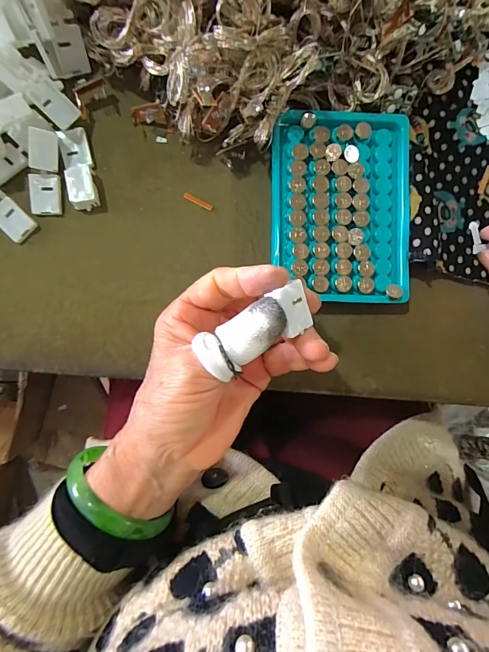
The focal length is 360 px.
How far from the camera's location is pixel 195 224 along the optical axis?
10.13 inches

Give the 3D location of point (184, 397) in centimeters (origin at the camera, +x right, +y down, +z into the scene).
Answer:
(-3.0, 3.6, 18.0)

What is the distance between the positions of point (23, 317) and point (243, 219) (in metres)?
0.168

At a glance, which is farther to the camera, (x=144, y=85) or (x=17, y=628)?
(x=144, y=85)

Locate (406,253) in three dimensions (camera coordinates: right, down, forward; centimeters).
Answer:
(11.4, -5.1, 25.1)

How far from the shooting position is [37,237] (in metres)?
0.252

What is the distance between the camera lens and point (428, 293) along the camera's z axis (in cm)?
26.9

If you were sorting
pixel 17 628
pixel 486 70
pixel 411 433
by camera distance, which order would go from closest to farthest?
pixel 17 628
pixel 486 70
pixel 411 433

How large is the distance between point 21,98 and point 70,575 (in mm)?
292

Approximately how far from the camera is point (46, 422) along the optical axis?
0.752 m

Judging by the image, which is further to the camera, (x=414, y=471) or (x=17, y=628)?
(x=414, y=471)

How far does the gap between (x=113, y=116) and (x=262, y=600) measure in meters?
0.310

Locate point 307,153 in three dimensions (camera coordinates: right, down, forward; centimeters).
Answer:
(4.3, -11.8, 24.5)

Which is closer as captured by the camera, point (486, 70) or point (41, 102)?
point (41, 102)

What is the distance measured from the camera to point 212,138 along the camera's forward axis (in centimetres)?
26.0

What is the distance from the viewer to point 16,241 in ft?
0.807

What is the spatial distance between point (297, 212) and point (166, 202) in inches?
3.67

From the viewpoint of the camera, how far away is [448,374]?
0.882 ft

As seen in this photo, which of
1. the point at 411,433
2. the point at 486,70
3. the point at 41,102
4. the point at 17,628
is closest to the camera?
the point at 17,628

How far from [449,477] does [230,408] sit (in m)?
0.253

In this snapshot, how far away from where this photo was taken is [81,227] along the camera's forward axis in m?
0.254

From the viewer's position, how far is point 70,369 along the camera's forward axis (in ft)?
0.815

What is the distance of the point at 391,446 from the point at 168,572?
20.6 centimetres
